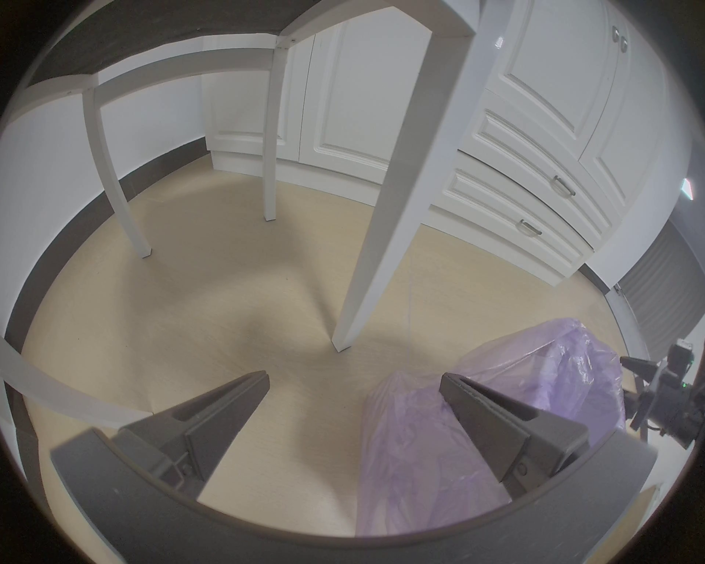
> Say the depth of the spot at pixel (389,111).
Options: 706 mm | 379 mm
379 mm
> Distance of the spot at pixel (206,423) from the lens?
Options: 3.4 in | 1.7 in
1.7 in
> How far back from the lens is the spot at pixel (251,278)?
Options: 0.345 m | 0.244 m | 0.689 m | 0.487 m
0.345 m
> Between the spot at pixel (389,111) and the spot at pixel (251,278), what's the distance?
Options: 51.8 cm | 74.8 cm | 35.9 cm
51.8 cm
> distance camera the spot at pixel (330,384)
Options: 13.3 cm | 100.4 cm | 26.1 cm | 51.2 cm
26.1 cm
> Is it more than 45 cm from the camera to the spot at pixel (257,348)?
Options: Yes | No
No
